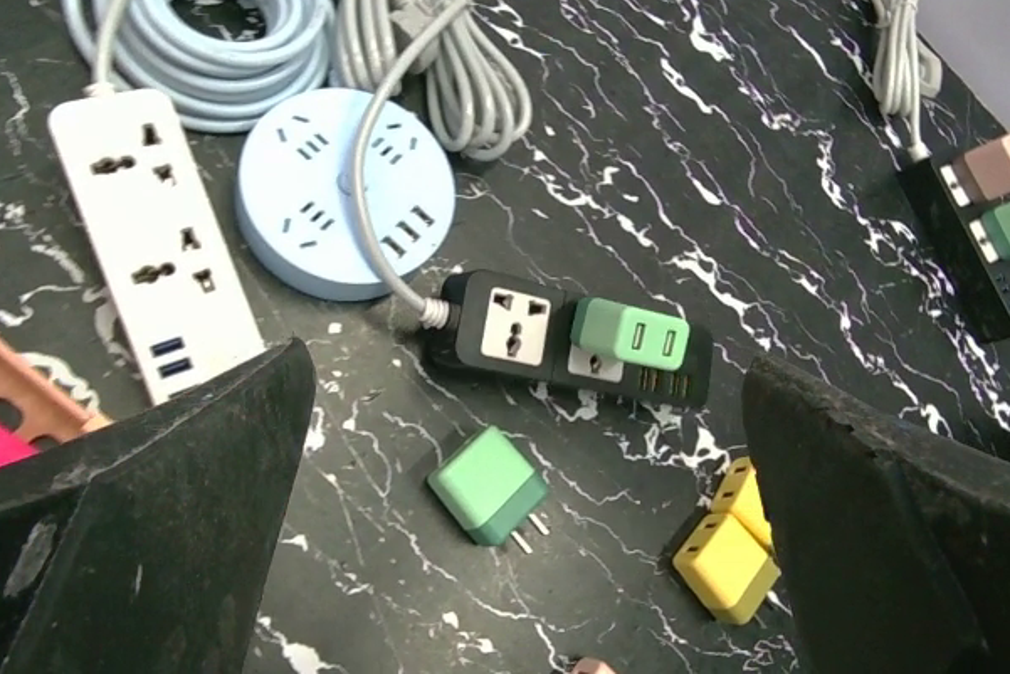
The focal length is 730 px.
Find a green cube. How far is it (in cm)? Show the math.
Location: (637, 337)
Opposite edges: (574, 320), (685, 348)
Apparent size = √((685 - 574)² + (348 - 320)²) = 114 px
Actual size ≈ 5.5 cm
Depth = focal length · actual size / apparent size = 730 · 5.5 / 114 = 35.2 cm
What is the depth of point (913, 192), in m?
0.600
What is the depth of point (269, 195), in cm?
34.6
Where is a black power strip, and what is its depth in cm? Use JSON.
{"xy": [994, 291], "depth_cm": 56.7}
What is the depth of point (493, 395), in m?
0.395
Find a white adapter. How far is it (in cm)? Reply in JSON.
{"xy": [291, 194], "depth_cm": 35.1}
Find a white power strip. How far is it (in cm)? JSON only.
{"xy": [118, 136], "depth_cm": 30.9}
